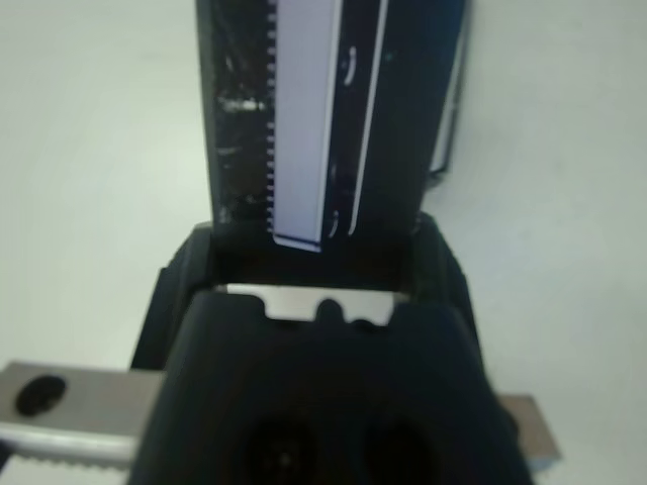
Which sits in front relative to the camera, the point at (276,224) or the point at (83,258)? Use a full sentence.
Comparing the point at (276,224) with the point at (83,258), the nearer to the camera is the point at (276,224).
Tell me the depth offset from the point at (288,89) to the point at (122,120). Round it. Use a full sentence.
Relative to the camera, the point at (122,120) is deeper than the point at (288,89) by 0.08 metres.
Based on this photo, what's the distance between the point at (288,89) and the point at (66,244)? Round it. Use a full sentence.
Measured point to point, the point at (288,89) and the point at (66,244) are 0.14 metres apart.
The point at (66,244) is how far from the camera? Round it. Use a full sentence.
The camera sees the point at (66,244) at a depth of 0.15 metres.
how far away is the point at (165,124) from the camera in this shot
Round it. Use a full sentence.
The point at (165,124) lies at roughly 0.15 metres from the camera.
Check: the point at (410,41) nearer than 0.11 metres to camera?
Yes.
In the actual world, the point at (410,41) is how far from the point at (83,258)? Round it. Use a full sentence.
The segment joining the point at (410,41) and the point at (83,258) has a length of 0.16 metres.
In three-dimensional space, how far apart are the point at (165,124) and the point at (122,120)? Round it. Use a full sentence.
A string stretched from the point at (165,124) to the point at (122,120) would measure 0.02 metres.
